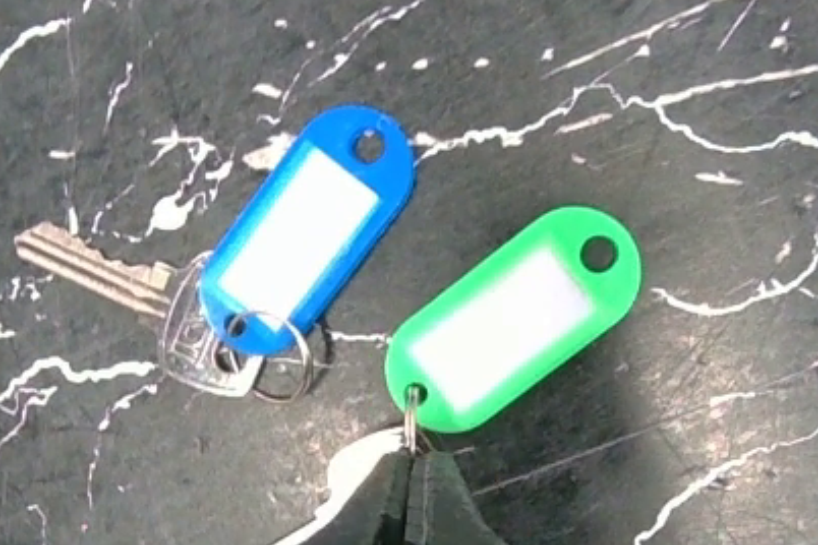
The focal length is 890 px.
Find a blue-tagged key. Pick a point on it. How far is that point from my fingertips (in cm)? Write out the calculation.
Where the fingertips would meet: pixel (408, 471), depth ≈ 14.9 cm
Blue-tagged key: pixel (294, 247), depth ≈ 15.3 cm
Forward = object depth − fingertip depth = 15.3 − 14.9 = 0.4 cm
Right of the fingertips ≈ -2.0 cm
Down from the fingertips ≈ -3.8 cm
Total distance = √(forward² + right² + down²) = √(0.4² + (-2.0)² + (-3.8)²) = 4.3 cm
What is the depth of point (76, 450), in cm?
16.7
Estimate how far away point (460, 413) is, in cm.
15.3
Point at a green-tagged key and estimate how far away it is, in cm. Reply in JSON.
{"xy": [517, 322], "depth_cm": 15.0}
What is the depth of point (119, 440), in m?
0.17
